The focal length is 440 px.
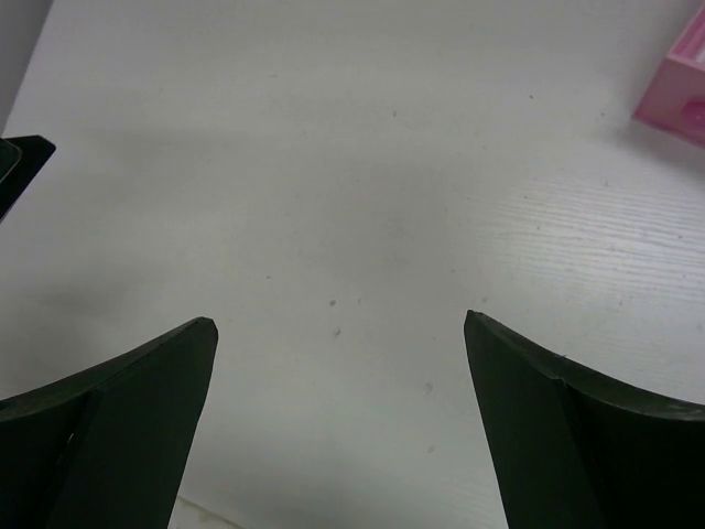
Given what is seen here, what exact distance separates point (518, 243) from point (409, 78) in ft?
0.610

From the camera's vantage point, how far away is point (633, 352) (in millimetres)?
307

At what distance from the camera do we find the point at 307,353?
0.381m

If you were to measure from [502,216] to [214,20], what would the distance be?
15.77 inches

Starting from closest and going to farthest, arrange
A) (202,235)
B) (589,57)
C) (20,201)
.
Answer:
(589,57) → (202,235) → (20,201)

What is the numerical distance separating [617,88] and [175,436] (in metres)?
0.396

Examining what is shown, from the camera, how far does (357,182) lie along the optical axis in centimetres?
40.0

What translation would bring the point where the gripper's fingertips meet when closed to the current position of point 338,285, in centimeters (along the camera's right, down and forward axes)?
(-0.9, -0.3, 23.6)

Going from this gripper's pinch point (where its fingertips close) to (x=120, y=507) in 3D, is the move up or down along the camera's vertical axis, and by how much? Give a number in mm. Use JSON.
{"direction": "down", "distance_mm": 30}

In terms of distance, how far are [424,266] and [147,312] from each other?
0.935ft

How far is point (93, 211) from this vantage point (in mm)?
495

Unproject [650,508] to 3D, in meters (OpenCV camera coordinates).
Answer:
(0.041, 0.034, 0.060)

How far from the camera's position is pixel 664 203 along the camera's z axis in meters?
0.320

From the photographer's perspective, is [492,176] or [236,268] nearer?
[492,176]

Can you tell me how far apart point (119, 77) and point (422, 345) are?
0.485m

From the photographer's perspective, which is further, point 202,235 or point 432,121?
point 202,235

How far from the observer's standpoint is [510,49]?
1.252 feet

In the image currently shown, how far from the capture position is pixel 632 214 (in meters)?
0.326

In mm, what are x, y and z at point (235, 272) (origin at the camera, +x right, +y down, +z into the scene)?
(-115, 5, 420)

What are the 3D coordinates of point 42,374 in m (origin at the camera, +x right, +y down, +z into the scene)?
(-0.339, 0.115, 0.467)

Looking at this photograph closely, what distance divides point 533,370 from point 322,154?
1.171 feet

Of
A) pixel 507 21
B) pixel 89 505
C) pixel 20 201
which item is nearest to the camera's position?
pixel 89 505

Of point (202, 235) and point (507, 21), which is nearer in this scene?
point (507, 21)

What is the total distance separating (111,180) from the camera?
19.52 inches

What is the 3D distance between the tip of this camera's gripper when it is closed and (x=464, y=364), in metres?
0.219

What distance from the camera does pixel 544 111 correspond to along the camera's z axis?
36.1cm

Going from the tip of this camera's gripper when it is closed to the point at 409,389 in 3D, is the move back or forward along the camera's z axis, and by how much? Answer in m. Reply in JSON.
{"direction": "forward", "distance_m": 0.200}
